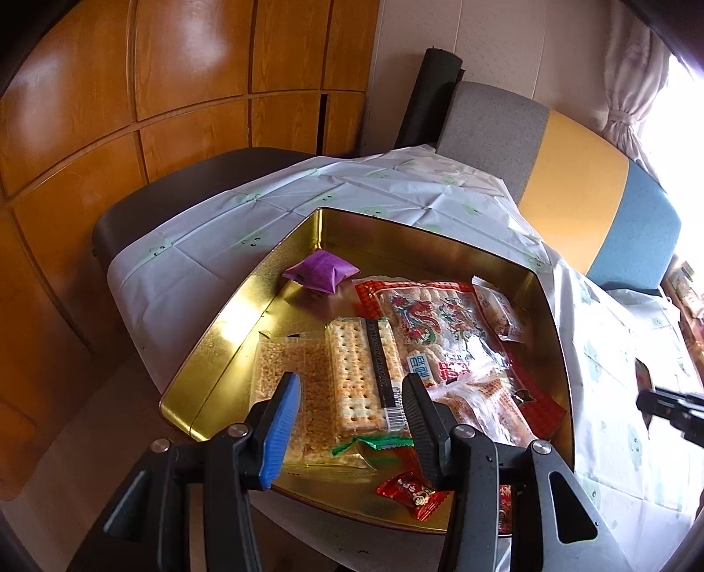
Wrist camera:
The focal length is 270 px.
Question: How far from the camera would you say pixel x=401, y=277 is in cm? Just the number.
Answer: 29.0

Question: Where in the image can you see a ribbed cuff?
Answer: not visible

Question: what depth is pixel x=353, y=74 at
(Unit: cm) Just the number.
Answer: 91.6

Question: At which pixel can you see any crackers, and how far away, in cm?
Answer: x=361, y=374, 17.1 cm

